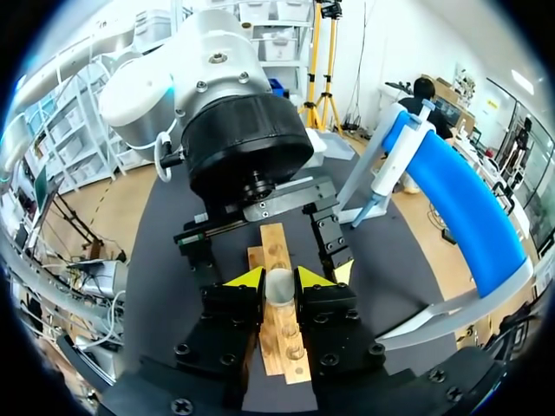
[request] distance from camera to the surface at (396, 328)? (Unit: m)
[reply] approx. 0.224 metres
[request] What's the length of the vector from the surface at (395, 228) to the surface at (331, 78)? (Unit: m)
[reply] approx. 2.254 metres
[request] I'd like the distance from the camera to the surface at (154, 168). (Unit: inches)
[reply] approx. 70.5 inches
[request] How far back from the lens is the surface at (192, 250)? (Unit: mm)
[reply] approx. 125 millimetres
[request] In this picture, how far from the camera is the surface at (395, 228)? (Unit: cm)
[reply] approx. 37.8 centimetres
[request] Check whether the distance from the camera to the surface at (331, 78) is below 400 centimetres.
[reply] yes
